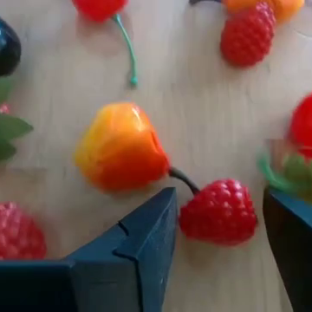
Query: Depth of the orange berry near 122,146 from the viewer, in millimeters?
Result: The orange berry near 122,146 sits about 89 millimeters away.
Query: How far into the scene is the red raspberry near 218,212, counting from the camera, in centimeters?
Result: The camera is 10.0 centimeters from the red raspberry near 218,212.
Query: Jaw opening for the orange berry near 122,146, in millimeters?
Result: 28 millimeters or so.
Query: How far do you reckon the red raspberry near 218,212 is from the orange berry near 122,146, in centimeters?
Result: Estimated: 4.0 centimeters.
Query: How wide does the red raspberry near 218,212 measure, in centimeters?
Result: That'd be about 2.8 centimeters.
